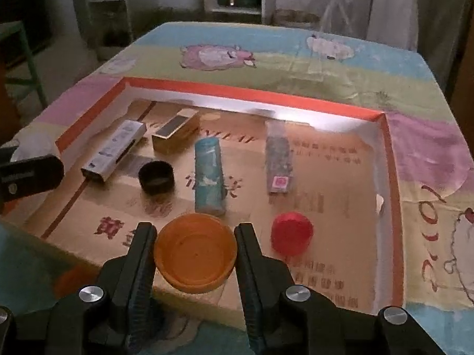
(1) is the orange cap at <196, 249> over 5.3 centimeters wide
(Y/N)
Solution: N
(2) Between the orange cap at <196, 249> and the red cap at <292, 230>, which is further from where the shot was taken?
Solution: red cap
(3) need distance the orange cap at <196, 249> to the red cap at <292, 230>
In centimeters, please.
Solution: 12.3
